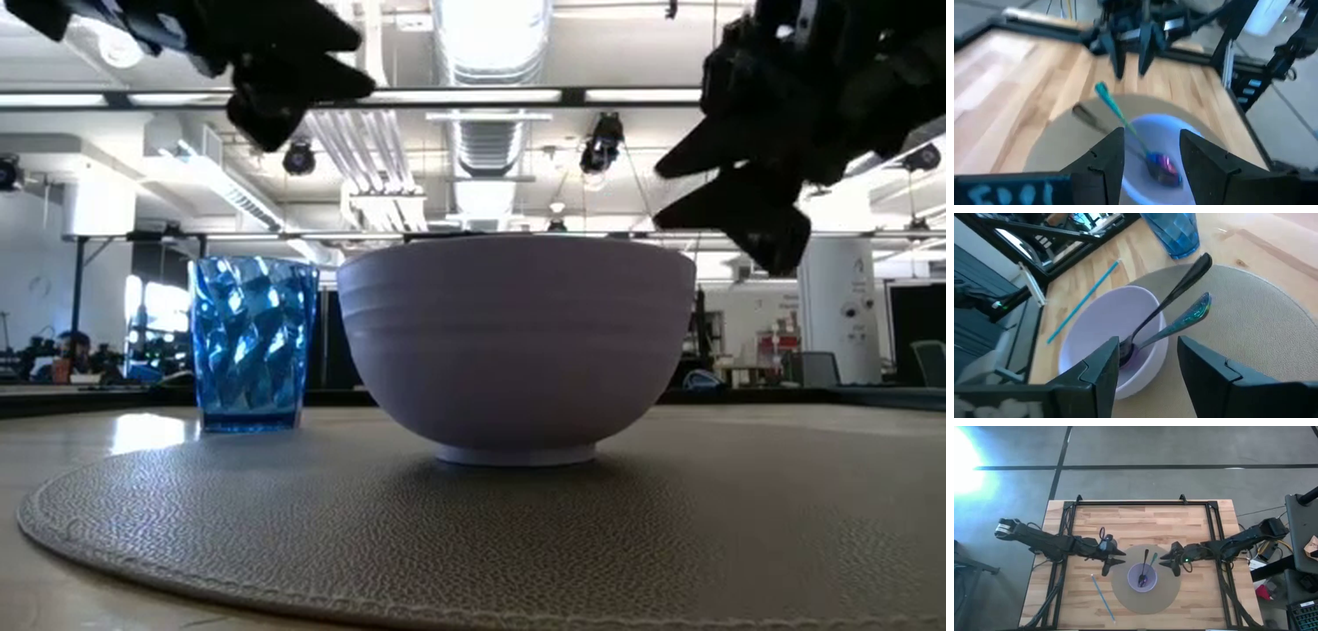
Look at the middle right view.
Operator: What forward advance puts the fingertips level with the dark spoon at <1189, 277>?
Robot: 0.072 meters
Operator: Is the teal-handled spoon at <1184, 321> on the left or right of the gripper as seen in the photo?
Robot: right
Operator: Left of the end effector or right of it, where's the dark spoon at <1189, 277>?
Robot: right
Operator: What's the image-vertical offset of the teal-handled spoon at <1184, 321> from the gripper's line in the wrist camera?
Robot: 0.003 meters up
